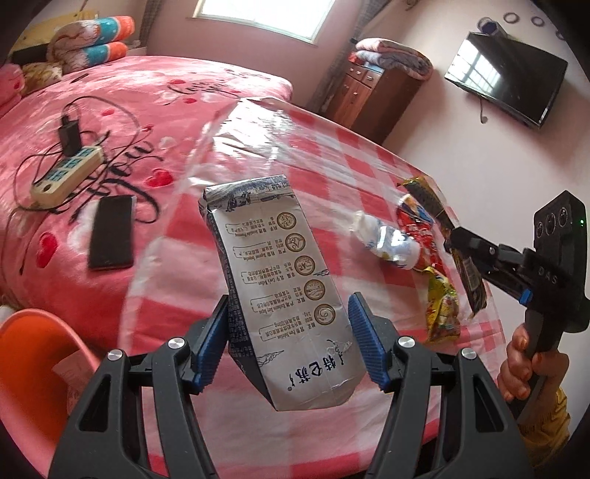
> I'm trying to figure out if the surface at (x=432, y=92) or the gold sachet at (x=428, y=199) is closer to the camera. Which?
The gold sachet at (x=428, y=199).
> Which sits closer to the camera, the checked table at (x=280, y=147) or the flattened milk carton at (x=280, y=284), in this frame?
The flattened milk carton.
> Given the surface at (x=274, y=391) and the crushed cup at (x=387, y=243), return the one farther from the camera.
The crushed cup at (x=387, y=243).
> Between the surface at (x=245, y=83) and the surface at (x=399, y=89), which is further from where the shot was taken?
The surface at (x=399, y=89).
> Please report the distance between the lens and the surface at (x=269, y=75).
1.266 m.
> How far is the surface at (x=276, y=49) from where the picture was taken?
1.798 m.
